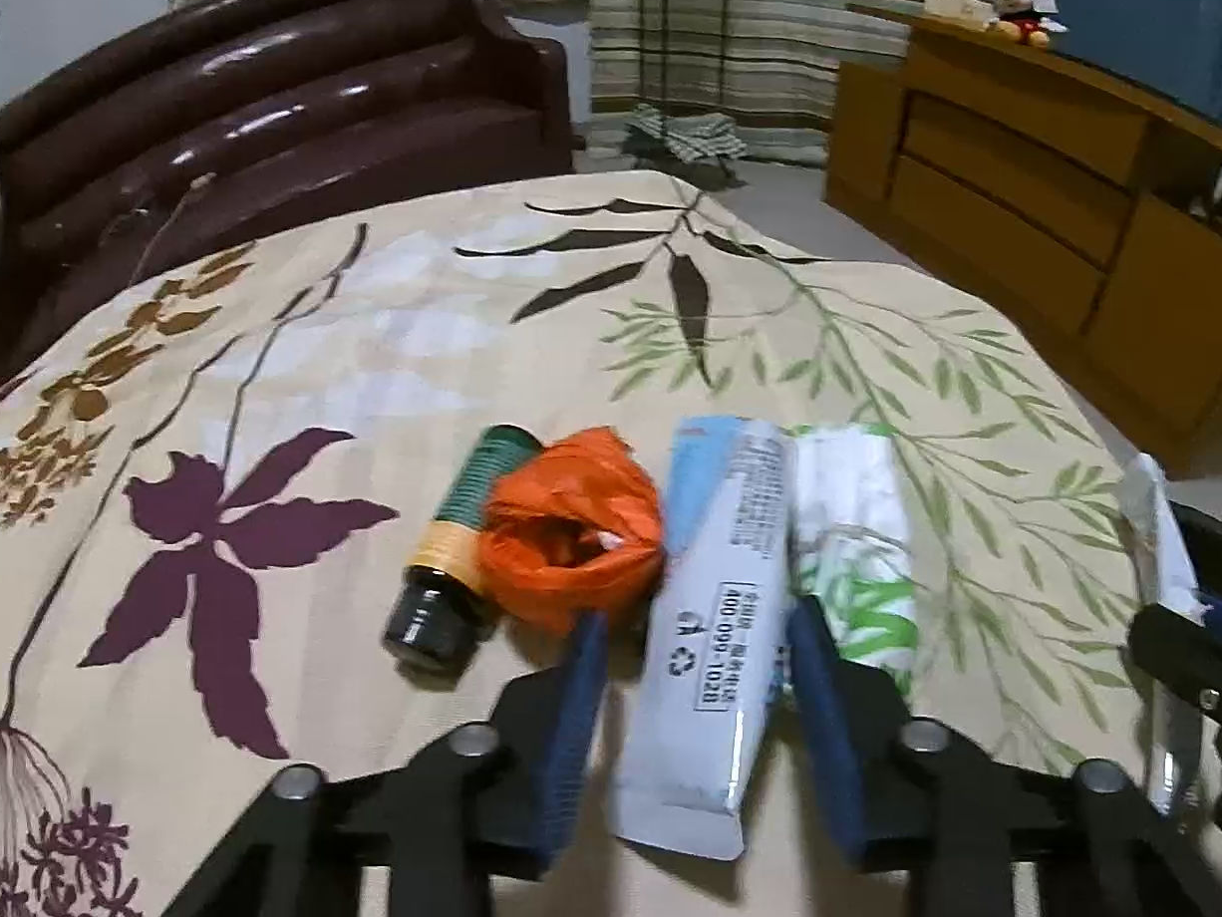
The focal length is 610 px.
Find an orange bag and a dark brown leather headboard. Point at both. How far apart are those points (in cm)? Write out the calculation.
Orange bag: pixel (568, 541), depth ≈ 13.0 cm
Dark brown leather headboard: pixel (369, 78), depth ≈ 143.3 cm
Gap across the image ≈ 161.4 cm
Depth gap = 143.3 - 13.0 = 130.3 cm
Total distance = sqrt(gap across the image^2 + depth gap^2) = sqrt(161.4^2 + 130.3^2) = 207.4 cm
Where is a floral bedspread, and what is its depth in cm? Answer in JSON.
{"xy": [252, 452], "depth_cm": 18.2}
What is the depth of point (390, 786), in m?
0.066
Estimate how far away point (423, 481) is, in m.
0.177
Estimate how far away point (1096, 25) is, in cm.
106.7
